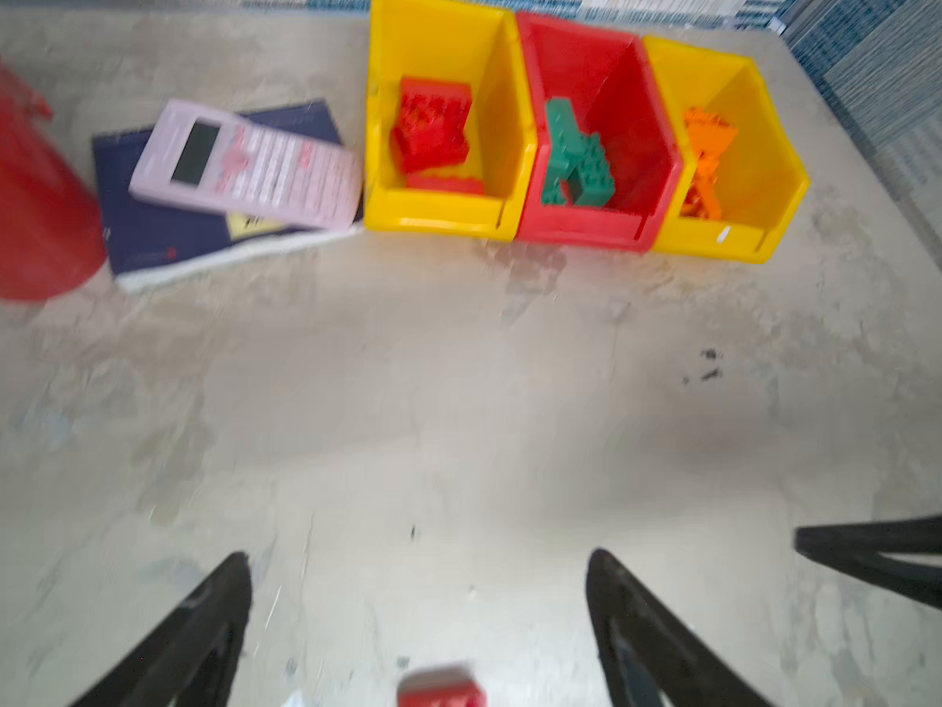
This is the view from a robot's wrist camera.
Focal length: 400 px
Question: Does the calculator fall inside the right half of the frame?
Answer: No.

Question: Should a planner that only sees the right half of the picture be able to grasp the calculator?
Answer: No.

